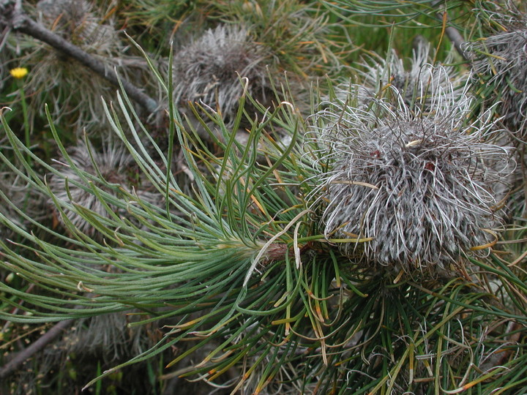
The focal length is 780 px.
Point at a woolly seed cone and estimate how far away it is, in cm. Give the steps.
Pixel: (410, 182)
Edges: (318, 131), (496, 226)
Span in pixels = √((496 − 318)² + (226 − 131)²) = 202 px
Actual span ≈ 9.0 cm
Depth = focal length × actual span / span in pixels = 780 × 9.0 / 202 = 34.8 cm
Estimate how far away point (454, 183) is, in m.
0.344
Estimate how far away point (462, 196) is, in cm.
34.6
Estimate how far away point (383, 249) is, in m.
0.341
